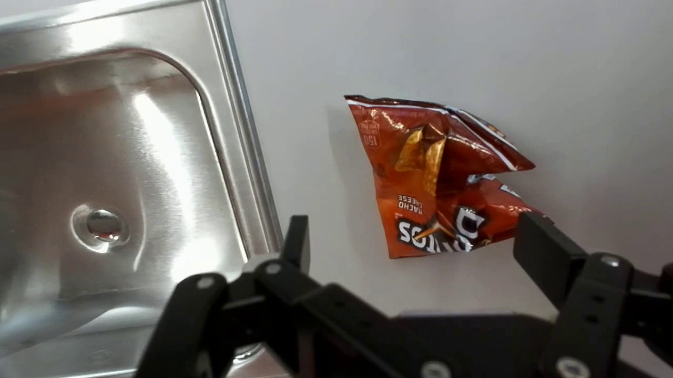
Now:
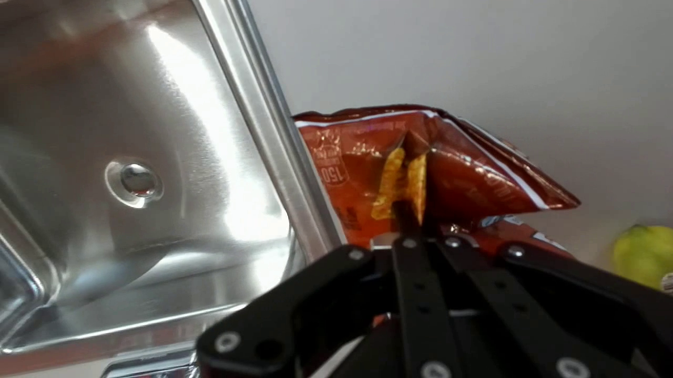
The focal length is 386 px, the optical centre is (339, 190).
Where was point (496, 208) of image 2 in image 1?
moved
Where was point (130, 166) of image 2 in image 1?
[99, 210]
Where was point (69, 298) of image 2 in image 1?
[3, 340]
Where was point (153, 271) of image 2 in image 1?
[103, 318]
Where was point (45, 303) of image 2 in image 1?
out of view
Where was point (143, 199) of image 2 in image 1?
[107, 244]
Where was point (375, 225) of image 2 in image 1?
moved
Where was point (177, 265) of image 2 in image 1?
[130, 314]
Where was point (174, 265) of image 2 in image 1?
[127, 314]
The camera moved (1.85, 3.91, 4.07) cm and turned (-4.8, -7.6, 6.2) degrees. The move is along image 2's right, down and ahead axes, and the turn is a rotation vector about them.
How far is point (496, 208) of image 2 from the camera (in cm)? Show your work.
Match in image 1: it moved, so can't triangulate
Estimated depth ≈ 14.5 cm
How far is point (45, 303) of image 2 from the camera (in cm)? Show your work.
Match in image 1: out of view, so can't triangulate
Estimated depth ≈ 46.4 cm
